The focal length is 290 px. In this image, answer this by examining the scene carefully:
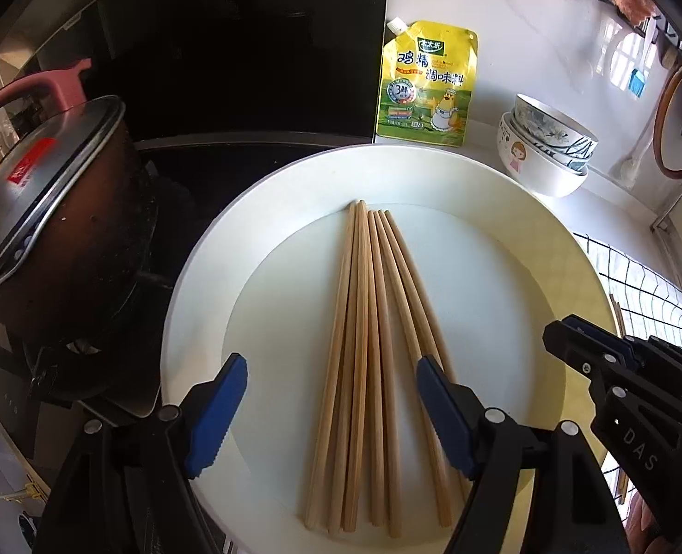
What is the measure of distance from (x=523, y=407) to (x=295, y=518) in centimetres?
16.5

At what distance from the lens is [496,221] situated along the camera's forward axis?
0.709 ft

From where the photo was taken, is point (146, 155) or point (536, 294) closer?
point (536, 294)

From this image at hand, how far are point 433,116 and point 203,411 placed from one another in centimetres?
38.5

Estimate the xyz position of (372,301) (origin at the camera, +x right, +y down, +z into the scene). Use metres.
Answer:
(0.021, 0.016, 0.186)

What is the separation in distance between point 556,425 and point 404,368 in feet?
0.44

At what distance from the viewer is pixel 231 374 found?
96 mm

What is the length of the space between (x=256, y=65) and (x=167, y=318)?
0.957 ft

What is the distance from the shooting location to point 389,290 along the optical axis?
194 mm

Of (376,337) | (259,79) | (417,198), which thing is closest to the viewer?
(376,337)

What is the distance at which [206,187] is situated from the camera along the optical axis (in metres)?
0.29

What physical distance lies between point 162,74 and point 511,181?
419 millimetres

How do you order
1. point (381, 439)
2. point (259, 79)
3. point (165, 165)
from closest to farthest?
point (381, 439), point (259, 79), point (165, 165)

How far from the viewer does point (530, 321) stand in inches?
7.38

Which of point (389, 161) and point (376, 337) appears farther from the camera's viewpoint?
point (389, 161)

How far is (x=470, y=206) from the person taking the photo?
0.22m

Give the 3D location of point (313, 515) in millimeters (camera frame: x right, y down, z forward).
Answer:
(-14, 132, 115)

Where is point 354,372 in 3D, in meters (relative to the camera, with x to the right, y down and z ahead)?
(0.008, 0.057, 0.162)

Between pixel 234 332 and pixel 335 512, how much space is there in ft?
0.43

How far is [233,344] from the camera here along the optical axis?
17.2 centimetres

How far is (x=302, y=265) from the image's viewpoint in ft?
0.67

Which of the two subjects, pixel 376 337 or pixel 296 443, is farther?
pixel 376 337

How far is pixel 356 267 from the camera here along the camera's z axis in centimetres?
20.0
